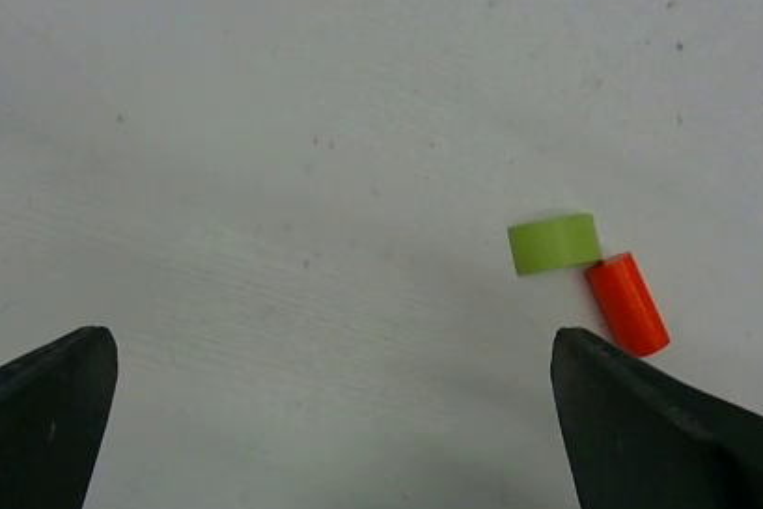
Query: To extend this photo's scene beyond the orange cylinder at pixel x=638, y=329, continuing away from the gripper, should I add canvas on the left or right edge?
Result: right
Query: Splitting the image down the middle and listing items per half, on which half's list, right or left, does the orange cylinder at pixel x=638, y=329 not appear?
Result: left
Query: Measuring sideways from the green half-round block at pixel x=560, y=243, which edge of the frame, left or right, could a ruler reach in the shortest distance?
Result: right
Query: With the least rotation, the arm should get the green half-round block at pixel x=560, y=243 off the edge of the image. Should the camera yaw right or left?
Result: left
